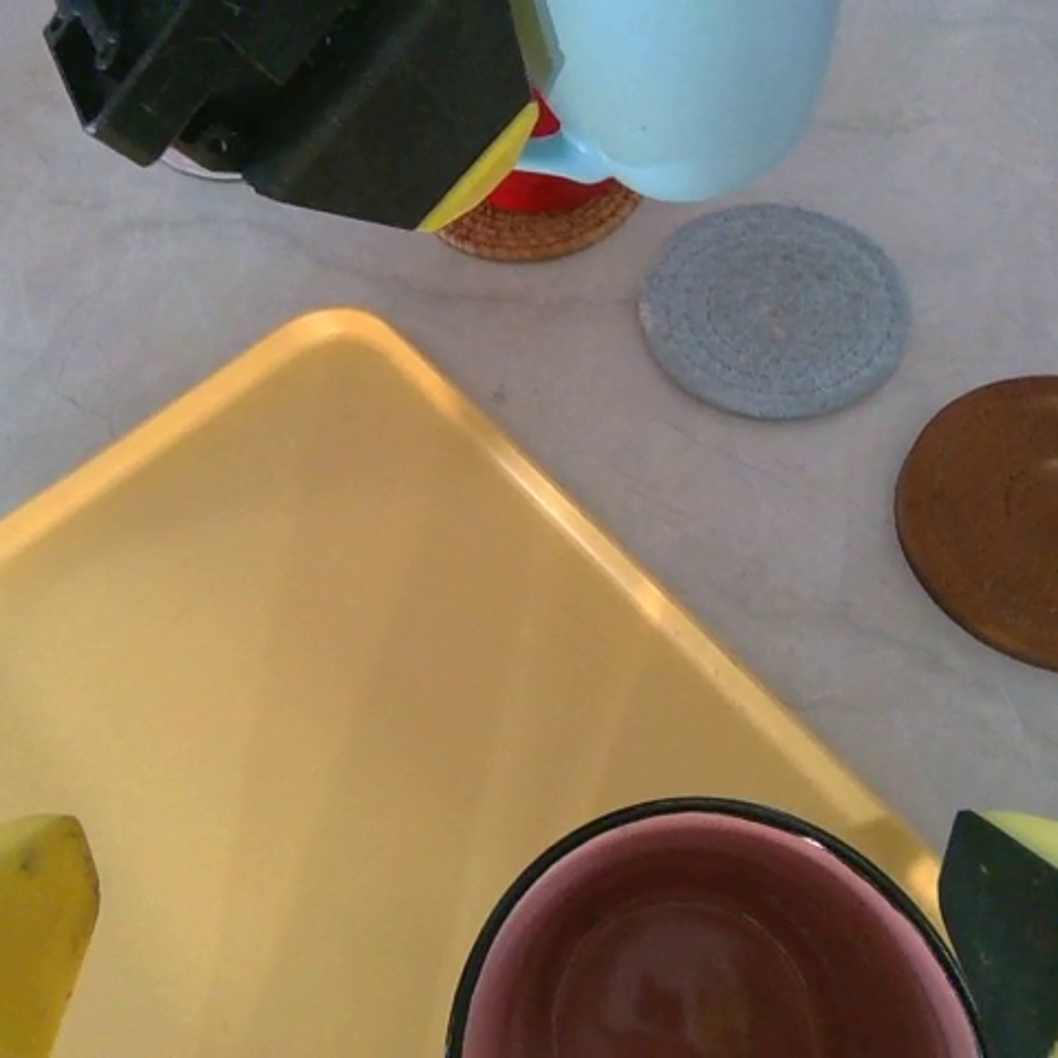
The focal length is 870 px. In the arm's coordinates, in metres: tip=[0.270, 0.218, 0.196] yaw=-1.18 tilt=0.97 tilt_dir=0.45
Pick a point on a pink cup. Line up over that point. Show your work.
Pink cup: pixel (688, 926)
Going straight down, the gripper lands at: (555, 923)
Offset right in the picture ~ 0.033 m
Offset up in the picture ~ 0.007 m
Picture right, in the arm's axes = (cos(yaw), sin(yaw)) = (cos(-1.18), sin(-1.18)) = (0.381, -0.925)
Picture up, in the arm's axes = (-sin(yaw), cos(yaw)) = (0.925, 0.381)
Move = offset right * picture right + offset up * picture up = 0.033 * (0.381, -0.925) + 0.007 * (0.925, 0.381) = (0.019, -0.028) m
Target = tip + move = (0.270, 0.218) + (0.019, -0.028) = (0.289, 0.190) m
Length of the move = sqrt(0.019**2 + (-0.028)**2) = 0.034 m
Lined up to begin with (within 0.02 m)? 0.034 >= 0.02, so no
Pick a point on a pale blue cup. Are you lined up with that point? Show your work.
Pale blue cup: pixel (679, 98)
Going straight down, the gripper lands at: (555, 923)
Offset right in the picture ~ 0.035 m
Offset up in the picture ~ 0.159 m
Picture right, in the arm's axes = (cos(yaw), sin(yaw)) = (cos(-1.18), sin(-1.18)) = (0.381, -0.925)
Picture up, in the arm's axes = (-sin(yaw), cos(yaw)) = (0.925, 0.381)
Move = offset right * picture right + offset up * picture up = 0.035 * (0.381, -0.925) + 0.159 * (0.925, 0.381) = (0.160, 0.028) m
Target = tip + move = (0.270, 0.218) + (0.160, 0.028) = (0.430, 0.246) m
Length of the move = sqrt(0.160**2 + 0.028**2) = 0.162 m
Lined up (within 0.02 m)? 0.162 >= 0.02, so no
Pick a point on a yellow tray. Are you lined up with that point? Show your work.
Yellow tray: pixel (327, 662)
Going straight down, the gripper lands at: (555, 923)
Offset right in the picture ~ -0.082 m
Offset up in the picture ~ 0.093 m
Picture right, in the arm's axes = (cos(yaw), sin(yaw)) = (cos(-1.18), sin(-1.18)) = (0.381, -0.925)
Picture up, in the arm's axes = (-sin(yaw), cos(yaw)) = (0.925, 0.381)
Move = offset right * picture right + offset up * picture up = -0.082 * (0.381, -0.925) + 0.093 * (0.925, 0.381) = (0.055, 0.111) m
Target = tip + move = (0.270, 0.218) + (0.055, 0.111) = (0.325, 0.329) m
Length of the move = sqrt(0.055**2 + 0.111**2) = 0.124 m
Lined up (within 0.02 m)? 0.124 >= 0.02, so no
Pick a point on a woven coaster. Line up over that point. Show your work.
Woven coaster: pixel (772, 309)
Going straight down, the gripper lands at: (555, 923)
Offset right in the picture ~ 0.089 m
Offset up in the picture ~ 0.229 m
Picture right, in the arm's axes = (cos(yaw), sin(yaw)) = (cos(-1.18), sin(-1.18)) = (0.381, -0.925)
Picture up, in the arm's axes = (-sin(yaw), cos(yaw)) = (0.925, 0.381)
Move = offset right * picture right + offset up * picture up = 0.089 * (0.381, -0.925) + 0.229 * (0.925, 0.381) = (0.246, 0.005) m
Target = tip + move = (0.270, 0.218) + (0.246, 0.005) = (0.516, 0.223) m
Length of the move = sqrt(0.246**2 + 0.005**2) = 0.246 m
Lined up to begin with (within 0.02 m)? 0.246 >= 0.02, so no
